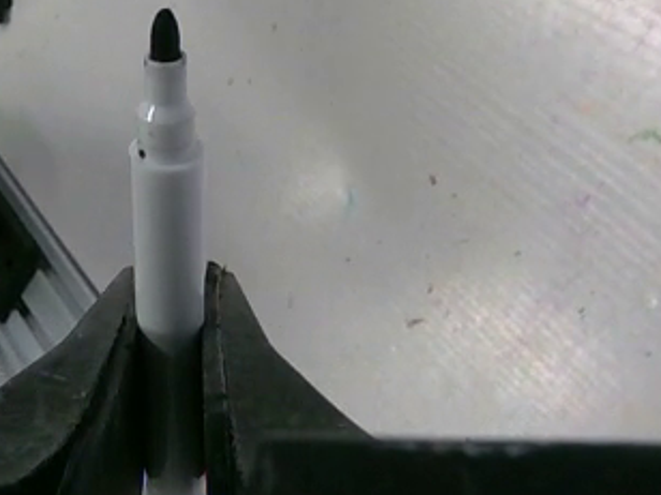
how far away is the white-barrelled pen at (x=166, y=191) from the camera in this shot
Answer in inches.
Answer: 4.2
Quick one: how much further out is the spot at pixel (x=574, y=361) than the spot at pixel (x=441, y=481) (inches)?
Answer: 10.7
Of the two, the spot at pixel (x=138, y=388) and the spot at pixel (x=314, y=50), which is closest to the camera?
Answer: spot at pixel (x=138, y=388)
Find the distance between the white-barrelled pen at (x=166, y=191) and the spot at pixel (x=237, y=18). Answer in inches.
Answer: 12.2
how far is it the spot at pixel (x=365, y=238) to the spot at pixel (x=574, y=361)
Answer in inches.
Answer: 3.6
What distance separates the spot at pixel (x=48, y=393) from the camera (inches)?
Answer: 3.5
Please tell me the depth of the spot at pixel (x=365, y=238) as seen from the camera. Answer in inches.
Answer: 13.9
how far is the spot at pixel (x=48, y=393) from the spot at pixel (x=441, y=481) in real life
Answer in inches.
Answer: 2.5
